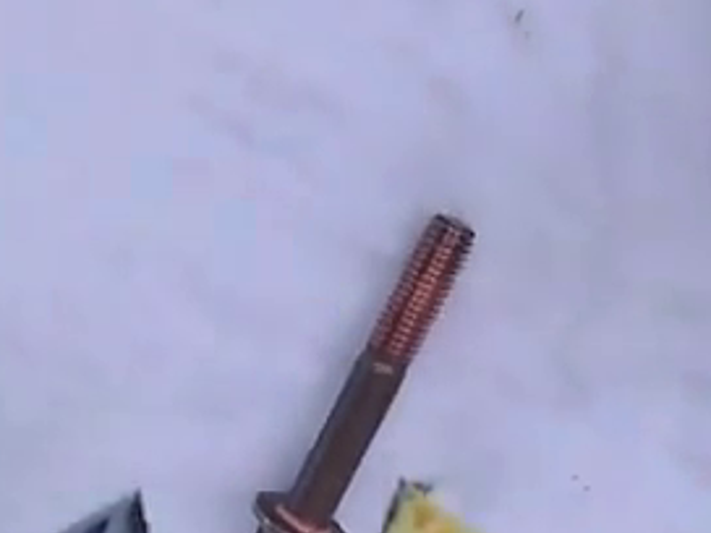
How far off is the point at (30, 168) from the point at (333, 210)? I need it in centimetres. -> 5.9 centimeters.
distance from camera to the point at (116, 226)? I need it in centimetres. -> 22.8 centimeters.
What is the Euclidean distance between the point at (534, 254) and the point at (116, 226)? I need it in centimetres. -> 8.0 centimeters.
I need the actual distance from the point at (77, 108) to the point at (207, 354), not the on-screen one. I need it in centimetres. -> 5.4 centimeters.
